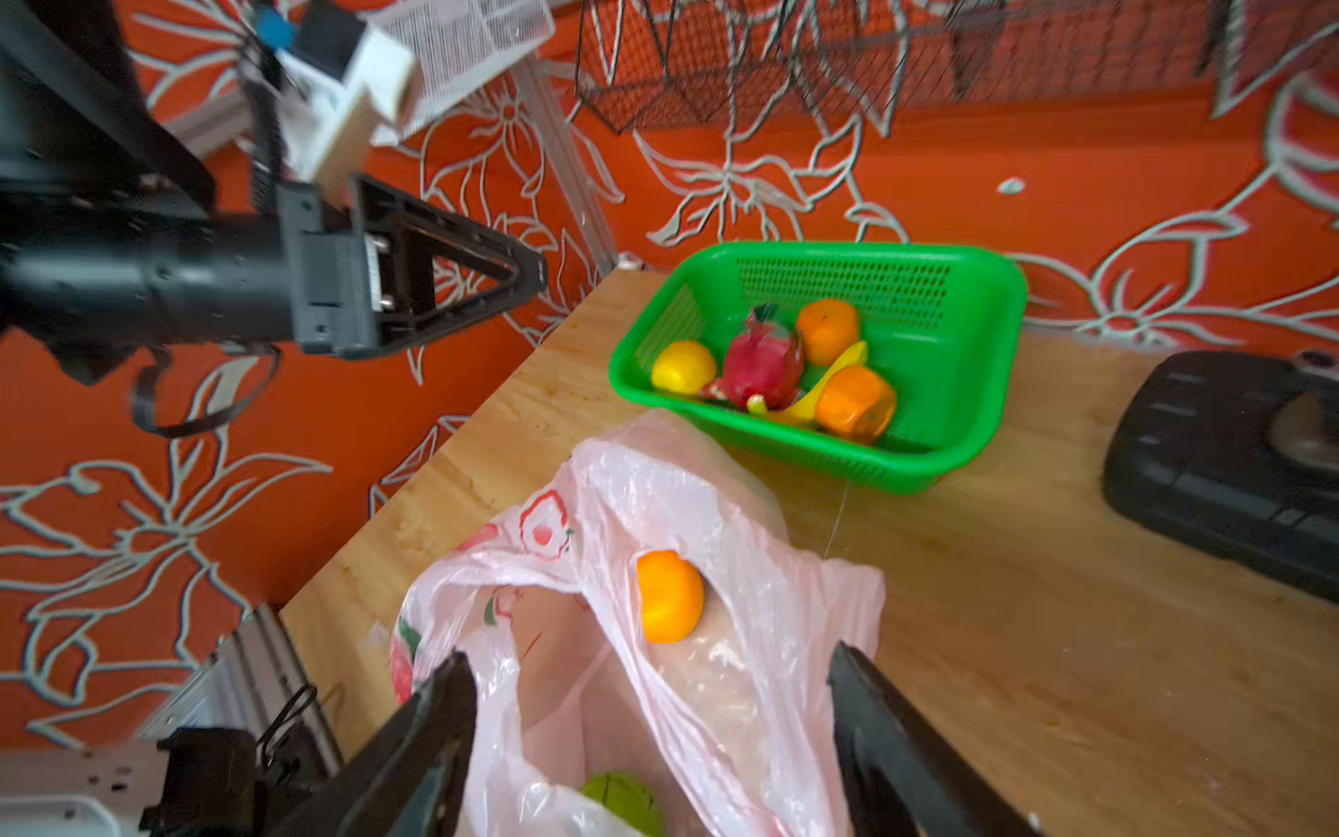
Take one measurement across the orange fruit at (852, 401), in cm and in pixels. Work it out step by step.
Physical size ≈ 7.0 cm
Edge pixels: (824, 387), (891, 420)
Size in the image = sqrt((891 - 824)^2 + (420 - 387)^2) = 75 px
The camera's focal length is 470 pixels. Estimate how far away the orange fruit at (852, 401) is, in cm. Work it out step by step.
Distance from the camera = focal length * physical size / size in the image = 470 * 7.0 / 75 = 43.9 cm
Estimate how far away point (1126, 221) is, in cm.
41.7
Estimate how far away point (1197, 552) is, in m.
0.335
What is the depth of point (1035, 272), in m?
0.487
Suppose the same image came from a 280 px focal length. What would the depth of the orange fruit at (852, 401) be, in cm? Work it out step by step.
Distance from the camera = focal length * physical size / size in the image = 280 * 7.0 / 75 = 26.1 cm
